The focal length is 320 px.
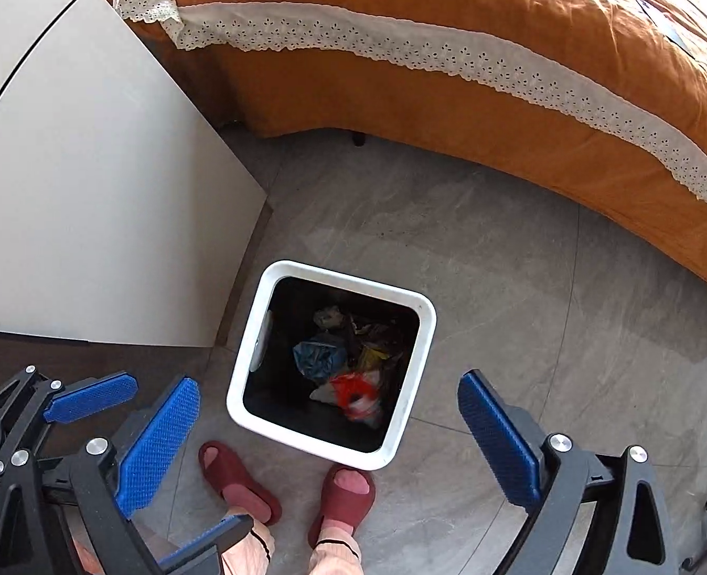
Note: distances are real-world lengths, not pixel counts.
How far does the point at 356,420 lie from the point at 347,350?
0.12 metres

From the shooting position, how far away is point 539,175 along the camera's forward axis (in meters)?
0.50

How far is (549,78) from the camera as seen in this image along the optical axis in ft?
0.91

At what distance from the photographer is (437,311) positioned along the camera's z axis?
63.5 cm

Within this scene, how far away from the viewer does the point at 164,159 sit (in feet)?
1.07

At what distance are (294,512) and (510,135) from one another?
84.3cm

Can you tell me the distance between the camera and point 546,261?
62.5 cm

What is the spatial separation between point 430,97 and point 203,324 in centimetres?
53.5

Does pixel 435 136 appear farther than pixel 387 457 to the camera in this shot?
Yes

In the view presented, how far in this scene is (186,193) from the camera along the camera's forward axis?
38.9 centimetres

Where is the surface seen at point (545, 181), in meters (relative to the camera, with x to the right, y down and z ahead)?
(0.369, -0.199, 0.513)

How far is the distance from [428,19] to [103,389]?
44.8cm

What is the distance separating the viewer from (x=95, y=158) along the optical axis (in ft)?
0.74

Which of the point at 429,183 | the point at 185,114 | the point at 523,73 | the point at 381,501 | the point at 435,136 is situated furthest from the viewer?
the point at 429,183

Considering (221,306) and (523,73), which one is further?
(221,306)

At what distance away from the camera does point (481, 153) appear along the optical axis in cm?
51.8

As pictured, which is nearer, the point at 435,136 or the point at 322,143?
the point at 435,136

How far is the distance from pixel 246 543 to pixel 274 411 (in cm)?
27.6

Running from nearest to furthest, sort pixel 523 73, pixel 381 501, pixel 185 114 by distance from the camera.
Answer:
pixel 523 73 < pixel 185 114 < pixel 381 501

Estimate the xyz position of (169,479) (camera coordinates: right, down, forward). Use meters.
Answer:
(-0.460, 0.494, 0.616)

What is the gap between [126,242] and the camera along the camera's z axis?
30.6 cm

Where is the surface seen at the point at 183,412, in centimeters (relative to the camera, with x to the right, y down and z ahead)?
(-5.6, 4.2, 9.1)

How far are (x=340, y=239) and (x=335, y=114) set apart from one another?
0.26 m
